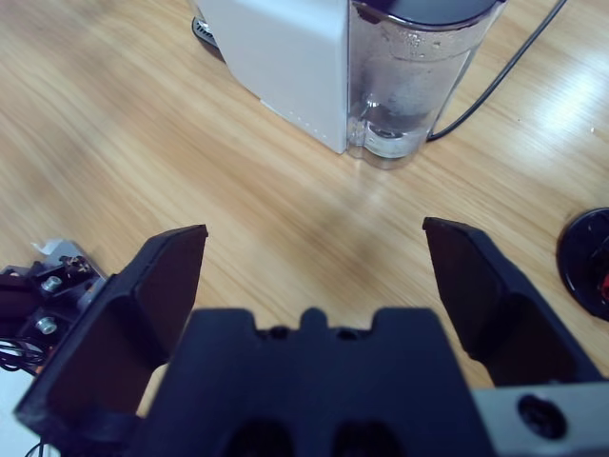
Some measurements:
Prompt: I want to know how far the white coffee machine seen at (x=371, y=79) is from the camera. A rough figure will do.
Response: 20 centimetres.

